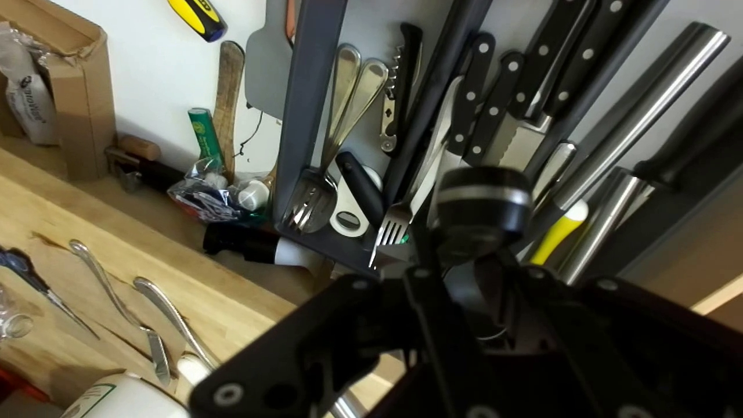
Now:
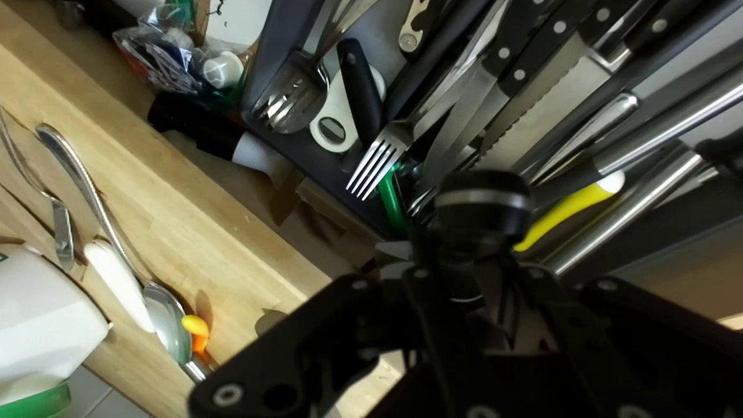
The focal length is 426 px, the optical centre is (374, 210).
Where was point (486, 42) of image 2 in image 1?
[444, 133]
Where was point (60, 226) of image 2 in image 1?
[155, 350]
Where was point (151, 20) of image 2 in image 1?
[193, 173]
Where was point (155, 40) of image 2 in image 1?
[199, 188]
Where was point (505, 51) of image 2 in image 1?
[459, 136]
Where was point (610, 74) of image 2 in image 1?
[544, 134]
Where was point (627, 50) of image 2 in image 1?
[548, 116]
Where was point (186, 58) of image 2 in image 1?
[224, 195]
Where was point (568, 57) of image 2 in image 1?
[508, 129]
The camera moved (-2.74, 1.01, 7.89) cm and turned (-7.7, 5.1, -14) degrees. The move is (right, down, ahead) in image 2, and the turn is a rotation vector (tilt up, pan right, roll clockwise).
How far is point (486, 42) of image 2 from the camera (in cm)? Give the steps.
Match in image 1: (444, 133)
Lens distortion: small
Without the rotation = (444, 133) rotated by (7.7, -5.1, 14) degrees = (431, 89)
Disparity in x = 431 - 486 = -55 px
Pixels from centre = 431 - 374 = 57 px
Depth = (focal length * move right - pixels from centre * move ahead) / disparity = (426 * (-2.74) - 57 * 7.89) / (-55) = (-1167.24 - 449.73) / (-55) = -1616.97 / (-55) = 29.4 cm
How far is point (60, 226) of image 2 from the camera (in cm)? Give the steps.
Match in image 1: (155, 350)
Lens distortion: small
Without the rotation = (155, 350) rotated by (7.7, -5.1, 14) degrees = (90, 233)
Disparity in x = 90 - 60 = 30 px
Pixels from centre = 90 - 374 = -284 px
Depth = (focal length * move right - pixels from centre * move ahead) / disparity = (426 * (-2.74) - (-284) * 7.89) / 30 = (-1167.24 - (-2240.76)) / 30 = 1073.52 / 30 = 35.8 cm
